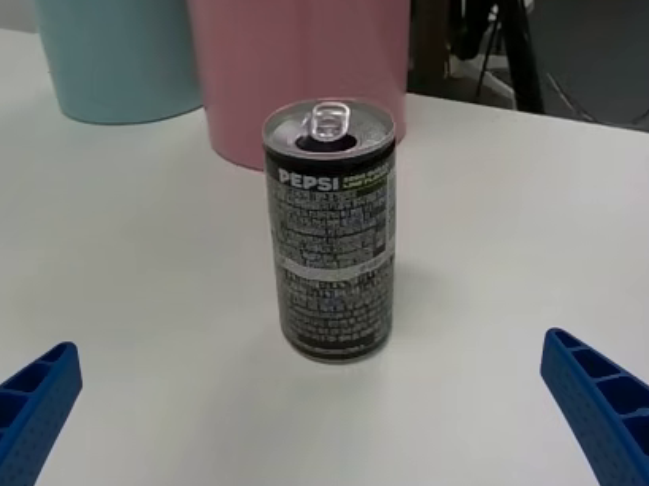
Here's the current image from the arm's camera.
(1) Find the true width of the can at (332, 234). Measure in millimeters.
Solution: 51 mm
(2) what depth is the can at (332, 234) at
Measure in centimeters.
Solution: 23.7 cm
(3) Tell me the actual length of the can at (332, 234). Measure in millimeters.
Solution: 113 mm
